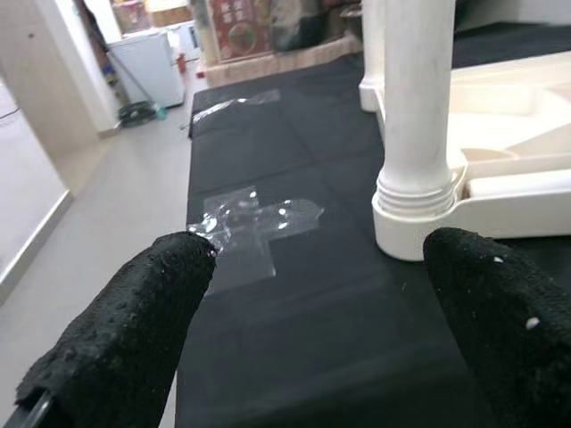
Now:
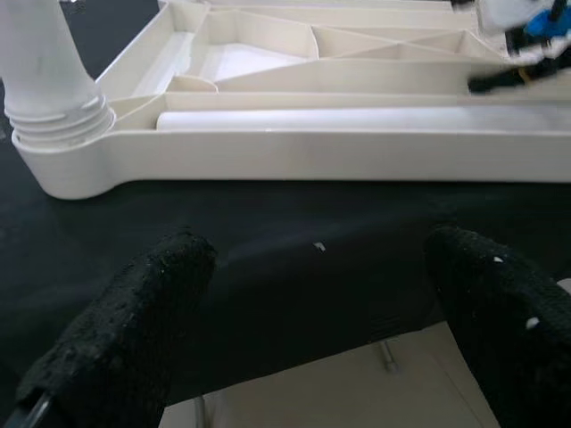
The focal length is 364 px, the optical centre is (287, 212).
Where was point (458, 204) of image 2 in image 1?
out of view
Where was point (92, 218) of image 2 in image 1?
hidden
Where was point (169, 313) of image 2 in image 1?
on the gripper
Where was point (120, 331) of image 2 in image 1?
on the gripper
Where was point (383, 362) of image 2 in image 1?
out of view
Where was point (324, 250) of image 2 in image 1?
out of view
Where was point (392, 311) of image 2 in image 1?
out of view
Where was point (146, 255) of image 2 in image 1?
on the gripper
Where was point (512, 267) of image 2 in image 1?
on the gripper
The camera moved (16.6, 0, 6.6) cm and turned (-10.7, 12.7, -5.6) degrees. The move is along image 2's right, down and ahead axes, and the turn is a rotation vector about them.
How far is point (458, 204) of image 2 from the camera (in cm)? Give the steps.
In image 1: out of view, so can't triangulate
Depth ≈ 20.5 cm
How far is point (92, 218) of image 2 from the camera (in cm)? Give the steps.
In image 1: hidden, so can't triangulate
Depth ≈ 19.1 cm
